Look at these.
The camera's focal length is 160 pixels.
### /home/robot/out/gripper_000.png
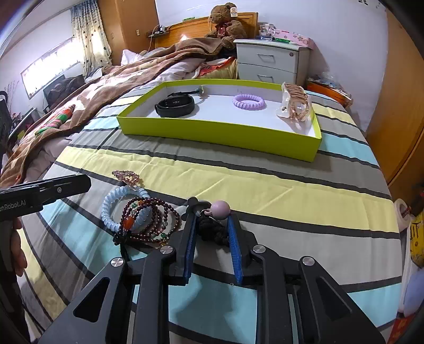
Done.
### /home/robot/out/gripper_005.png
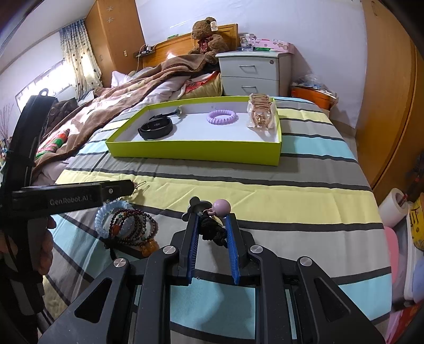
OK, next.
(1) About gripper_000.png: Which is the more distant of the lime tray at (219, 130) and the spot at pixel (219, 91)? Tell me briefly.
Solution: Probably the spot at pixel (219, 91).
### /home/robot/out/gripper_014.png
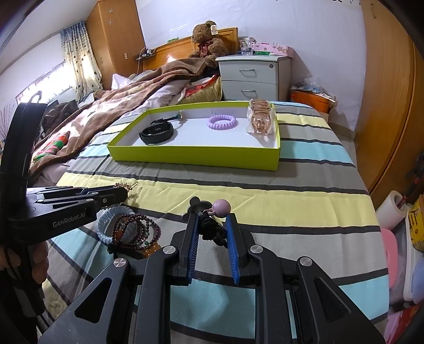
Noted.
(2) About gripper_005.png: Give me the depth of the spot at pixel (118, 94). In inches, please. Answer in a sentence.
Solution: It's about 43.7 in away.
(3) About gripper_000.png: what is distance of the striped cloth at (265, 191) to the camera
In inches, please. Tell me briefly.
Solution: Maybe 5.6 in.
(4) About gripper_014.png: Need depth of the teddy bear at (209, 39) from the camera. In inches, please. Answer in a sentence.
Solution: The depth is 35.4 in.
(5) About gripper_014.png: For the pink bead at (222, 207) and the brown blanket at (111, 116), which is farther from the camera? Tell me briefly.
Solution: Probably the brown blanket.
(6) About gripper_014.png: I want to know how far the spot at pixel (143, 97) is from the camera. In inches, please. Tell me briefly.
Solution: Roughly 31.8 in.
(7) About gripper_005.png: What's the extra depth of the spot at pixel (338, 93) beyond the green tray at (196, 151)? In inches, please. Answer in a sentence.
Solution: The spot at pixel (338, 93) is 25.2 in farther back.
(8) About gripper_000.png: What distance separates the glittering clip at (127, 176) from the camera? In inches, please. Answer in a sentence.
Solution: It's roughly 6.3 in from the lens.
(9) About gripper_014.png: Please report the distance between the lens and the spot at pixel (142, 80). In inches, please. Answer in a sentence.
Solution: The depth is 45.4 in.
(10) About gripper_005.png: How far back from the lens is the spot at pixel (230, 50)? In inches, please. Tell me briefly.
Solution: 39.2 in, roughly.
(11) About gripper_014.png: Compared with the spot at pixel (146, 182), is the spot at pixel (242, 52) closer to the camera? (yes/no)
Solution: no
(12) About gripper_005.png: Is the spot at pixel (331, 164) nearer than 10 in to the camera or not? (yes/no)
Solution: yes
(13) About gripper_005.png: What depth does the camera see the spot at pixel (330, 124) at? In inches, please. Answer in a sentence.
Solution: The spot at pixel (330, 124) sits about 9.1 in away.
